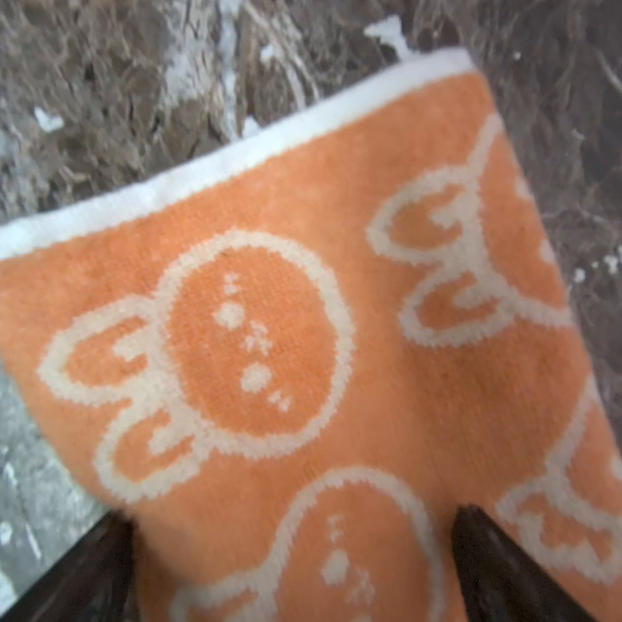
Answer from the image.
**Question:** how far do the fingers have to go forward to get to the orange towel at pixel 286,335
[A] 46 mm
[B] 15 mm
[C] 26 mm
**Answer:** B

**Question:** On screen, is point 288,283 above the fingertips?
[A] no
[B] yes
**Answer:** B

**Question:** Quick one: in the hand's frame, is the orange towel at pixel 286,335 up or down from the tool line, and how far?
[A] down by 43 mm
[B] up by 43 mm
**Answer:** B

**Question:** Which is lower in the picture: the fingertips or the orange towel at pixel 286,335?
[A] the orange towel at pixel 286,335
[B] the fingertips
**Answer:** B

